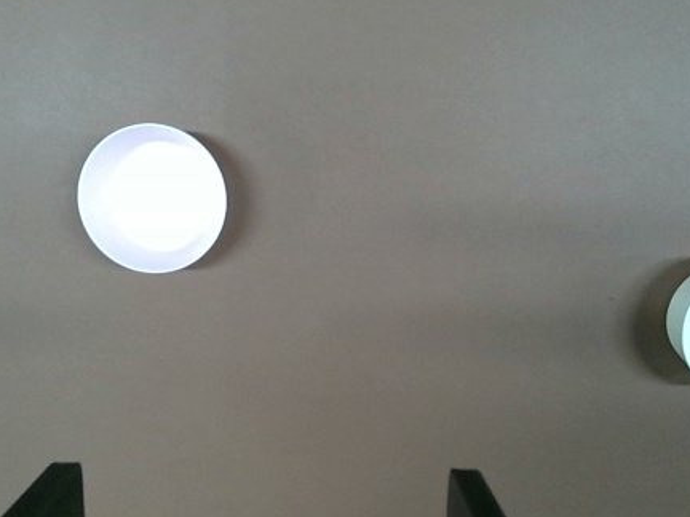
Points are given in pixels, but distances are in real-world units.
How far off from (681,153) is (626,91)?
2.84 inches

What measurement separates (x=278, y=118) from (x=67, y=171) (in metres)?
0.19

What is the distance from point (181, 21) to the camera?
50.6 cm

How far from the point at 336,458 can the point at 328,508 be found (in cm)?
5.2

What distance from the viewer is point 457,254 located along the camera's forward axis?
55.0 cm

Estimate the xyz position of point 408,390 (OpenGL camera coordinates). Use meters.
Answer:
(0.057, -0.120, -0.568)

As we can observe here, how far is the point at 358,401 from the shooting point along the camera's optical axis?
1.862ft

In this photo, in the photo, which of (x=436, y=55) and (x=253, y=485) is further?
(x=253, y=485)

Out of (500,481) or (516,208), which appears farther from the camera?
(500,481)

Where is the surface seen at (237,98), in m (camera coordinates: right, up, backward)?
(-0.091, 0.135, -0.519)

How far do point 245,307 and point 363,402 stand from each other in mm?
140

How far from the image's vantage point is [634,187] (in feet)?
1.79

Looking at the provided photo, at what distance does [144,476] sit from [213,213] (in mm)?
263

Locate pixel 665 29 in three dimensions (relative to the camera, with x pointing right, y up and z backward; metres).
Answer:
(0.262, 0.188, -0.526)

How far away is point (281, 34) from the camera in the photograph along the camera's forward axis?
0.51 m

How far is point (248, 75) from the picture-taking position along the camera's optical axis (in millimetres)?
516

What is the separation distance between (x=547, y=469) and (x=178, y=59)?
19.55 inches

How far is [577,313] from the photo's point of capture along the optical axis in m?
0.56

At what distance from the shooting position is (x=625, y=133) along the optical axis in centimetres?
53.9

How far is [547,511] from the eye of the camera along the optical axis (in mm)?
593

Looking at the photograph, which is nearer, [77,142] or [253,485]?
[77,142]
